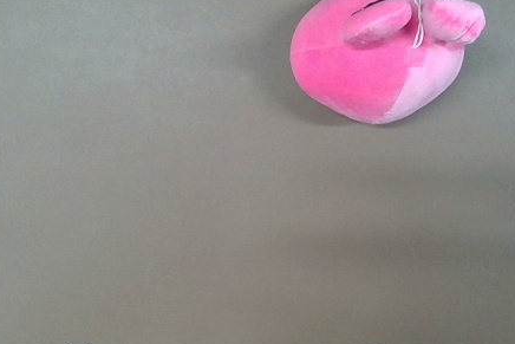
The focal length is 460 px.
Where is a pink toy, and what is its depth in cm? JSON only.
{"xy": [377, 58], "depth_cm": 44.0}
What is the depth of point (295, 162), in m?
0.604
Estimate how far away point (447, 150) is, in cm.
59.0
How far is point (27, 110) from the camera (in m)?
0.606
